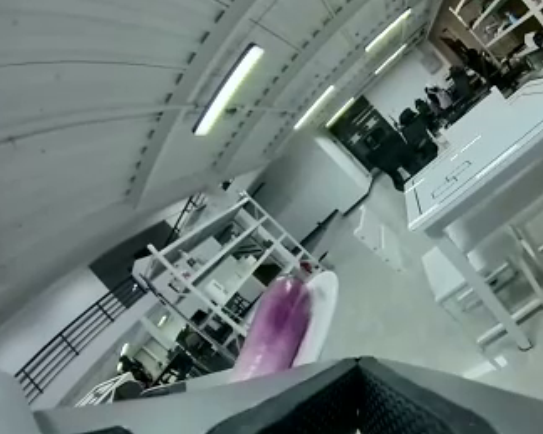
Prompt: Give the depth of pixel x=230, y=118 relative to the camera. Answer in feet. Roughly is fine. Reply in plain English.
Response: It's 13ft away.

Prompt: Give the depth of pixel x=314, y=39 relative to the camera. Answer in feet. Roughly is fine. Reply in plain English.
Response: It's 11ft away.

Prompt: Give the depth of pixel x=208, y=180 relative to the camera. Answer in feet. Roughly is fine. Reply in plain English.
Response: It's 16ft away.

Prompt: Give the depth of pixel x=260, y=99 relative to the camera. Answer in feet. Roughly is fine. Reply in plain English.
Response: It's 14ft away.

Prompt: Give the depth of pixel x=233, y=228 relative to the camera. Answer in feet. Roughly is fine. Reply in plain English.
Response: It's 16ft away.

